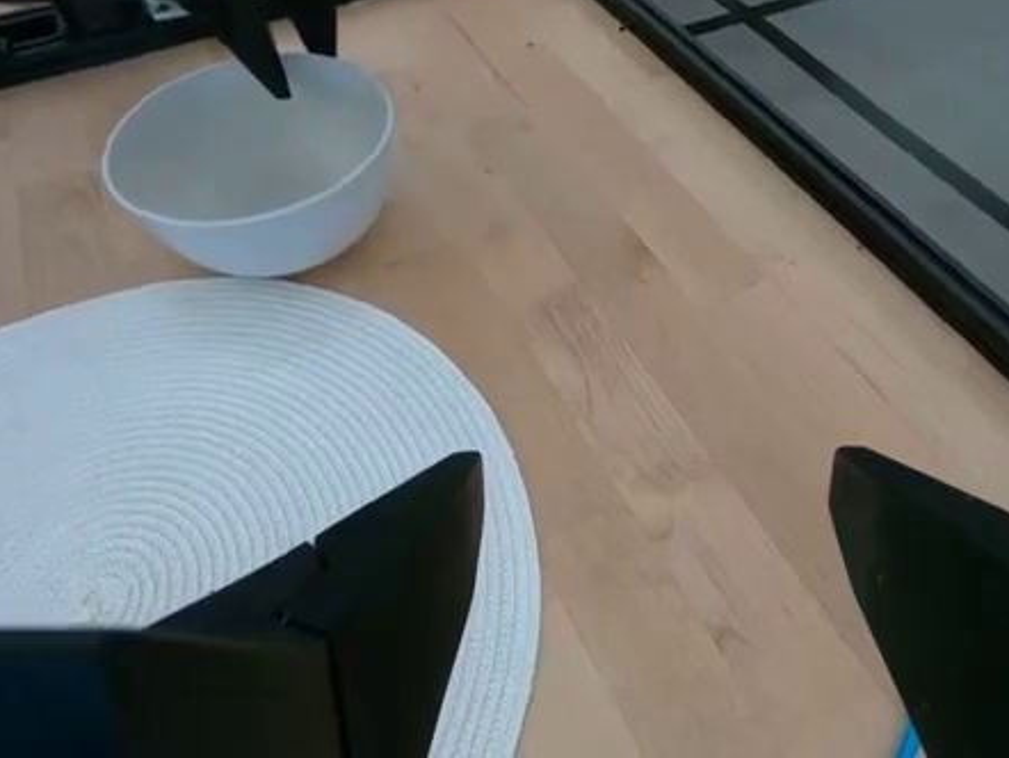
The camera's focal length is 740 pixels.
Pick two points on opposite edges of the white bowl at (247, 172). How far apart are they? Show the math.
Actual size ≈ 14.1 cm
Opposite edges: (103, 165), (389, 165)
Size in the image = 389 - 103 = 286 px
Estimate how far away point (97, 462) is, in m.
0.34
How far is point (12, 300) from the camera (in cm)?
40.9
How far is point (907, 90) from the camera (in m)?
1.97
